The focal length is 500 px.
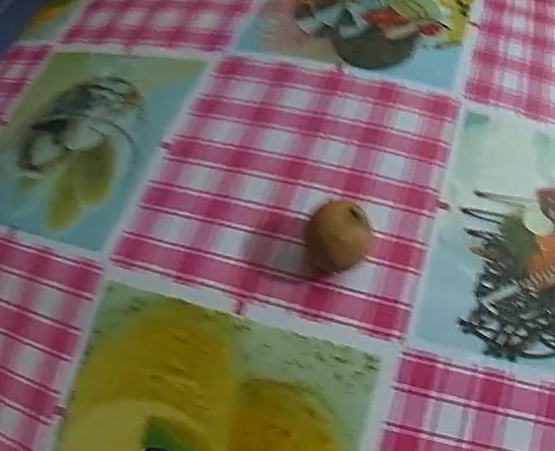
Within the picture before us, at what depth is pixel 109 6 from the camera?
0.294 meters

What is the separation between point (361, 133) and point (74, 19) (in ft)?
0.712

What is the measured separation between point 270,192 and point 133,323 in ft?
0.251

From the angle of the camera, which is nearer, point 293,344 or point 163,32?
point 293,344

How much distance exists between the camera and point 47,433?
0.554ft

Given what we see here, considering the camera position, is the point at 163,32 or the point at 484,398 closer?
the point at 484,398

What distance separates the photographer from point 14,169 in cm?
23.6

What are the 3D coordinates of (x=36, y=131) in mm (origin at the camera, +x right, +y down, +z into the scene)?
(-134, -55, 248)

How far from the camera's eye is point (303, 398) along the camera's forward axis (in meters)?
0.165

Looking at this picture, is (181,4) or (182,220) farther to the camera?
(181,4)

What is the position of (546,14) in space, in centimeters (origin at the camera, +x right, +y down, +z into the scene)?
(15.4, -13.7, 25.3)

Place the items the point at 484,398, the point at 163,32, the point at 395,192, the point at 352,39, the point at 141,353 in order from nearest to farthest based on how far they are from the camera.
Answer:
1. the point at 484,398
2. the point at 141,353
3. the point at 395,192
4. the point at 352,39
5. the point at 163,32

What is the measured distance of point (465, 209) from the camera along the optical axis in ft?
0.637

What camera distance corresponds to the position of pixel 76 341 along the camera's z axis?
18.6cm

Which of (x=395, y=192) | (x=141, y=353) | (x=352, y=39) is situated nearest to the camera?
(x=141, y=353)

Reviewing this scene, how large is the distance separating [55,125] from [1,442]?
15.9 centimetres

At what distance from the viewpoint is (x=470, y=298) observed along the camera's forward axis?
17.5 centimetres

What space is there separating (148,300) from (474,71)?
18.8 cm

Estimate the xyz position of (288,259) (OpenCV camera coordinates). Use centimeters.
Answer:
(0.4, 1.3, 19.1)

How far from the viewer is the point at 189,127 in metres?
0.231

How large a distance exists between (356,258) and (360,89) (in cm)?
9.7

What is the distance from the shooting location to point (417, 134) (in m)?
0.214

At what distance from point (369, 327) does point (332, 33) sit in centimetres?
16.0
